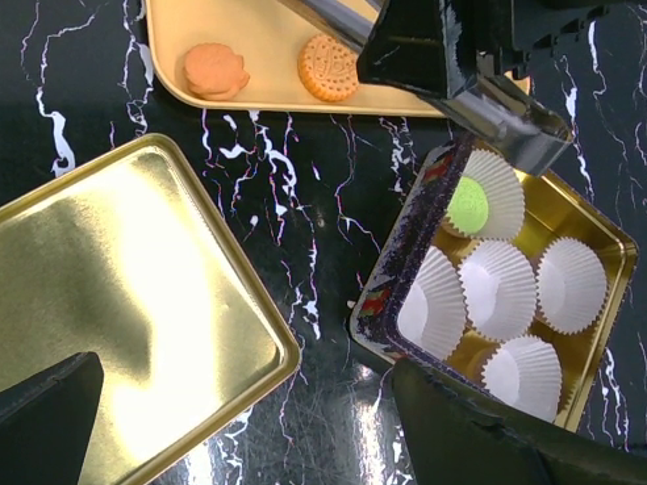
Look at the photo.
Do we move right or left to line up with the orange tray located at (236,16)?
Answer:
left
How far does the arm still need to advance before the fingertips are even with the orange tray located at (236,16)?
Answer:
around 11.5 inches
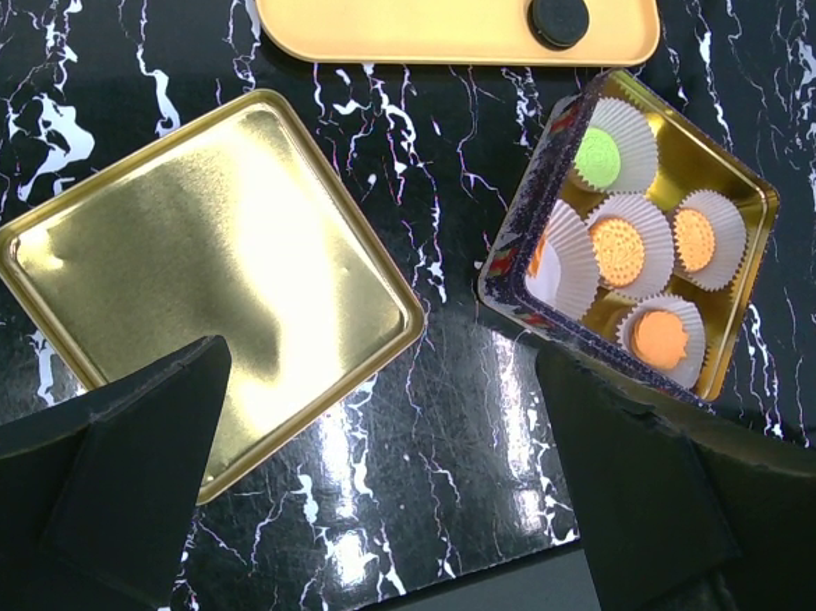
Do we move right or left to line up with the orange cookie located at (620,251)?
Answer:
right
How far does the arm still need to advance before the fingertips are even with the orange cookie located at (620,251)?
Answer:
around 7.2 inches
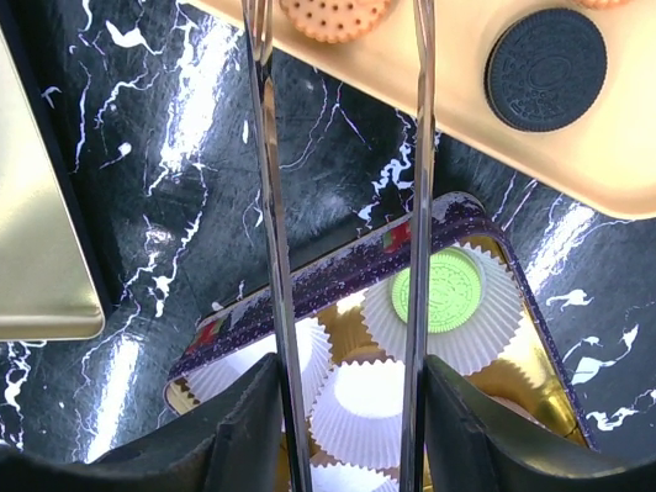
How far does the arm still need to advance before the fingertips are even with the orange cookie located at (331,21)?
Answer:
around 4.8 inches
